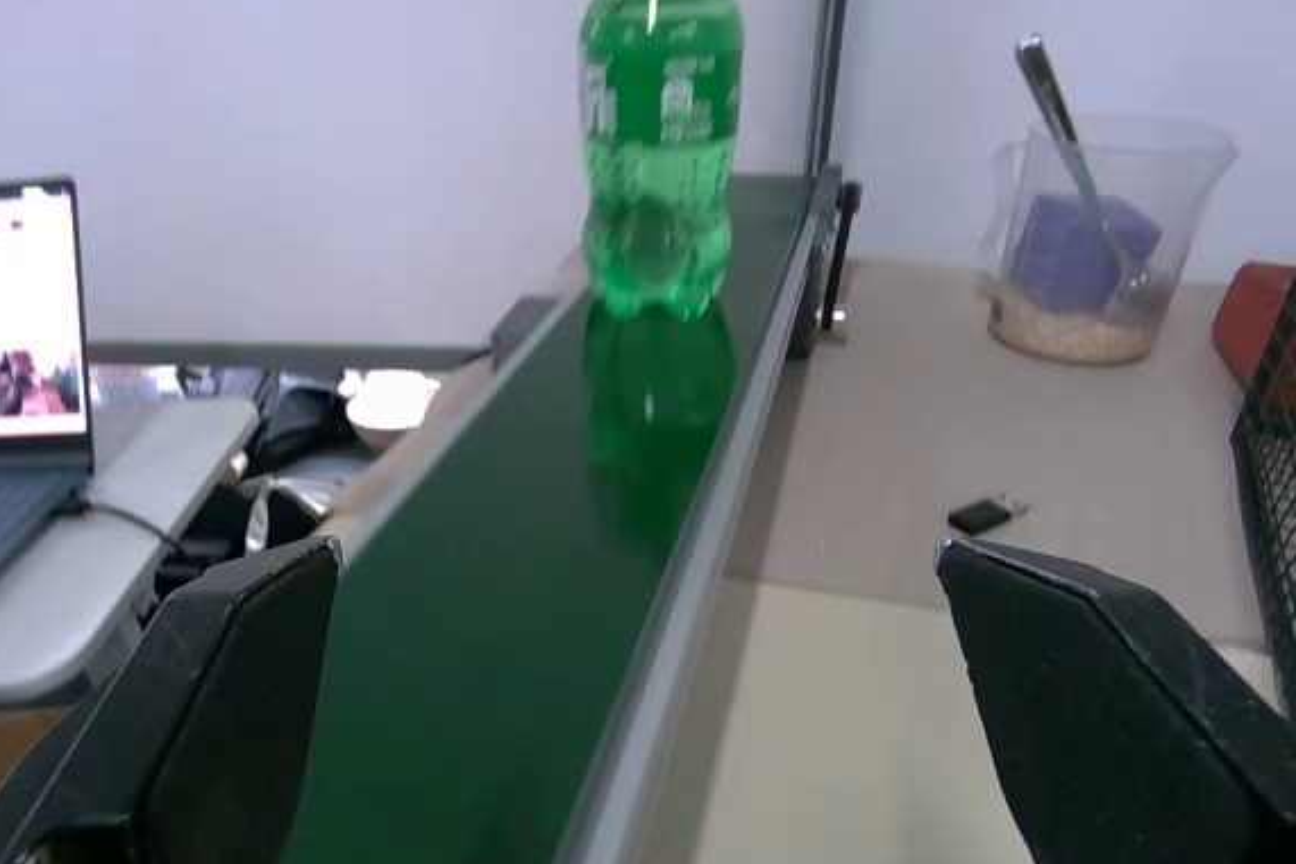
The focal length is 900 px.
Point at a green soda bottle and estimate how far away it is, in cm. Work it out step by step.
Position in the image: (663, 44)
Edges: (586, 148), (734, 148)
Apparent size = 734 - 586 = 148 px
Real size ≈ 5.5 cm
Distance = focal length · real size / apparent size = 900 · 5.5 / 148 = 33.4 cm
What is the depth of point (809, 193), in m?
0.51
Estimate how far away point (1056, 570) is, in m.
0.09
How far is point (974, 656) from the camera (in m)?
0.10
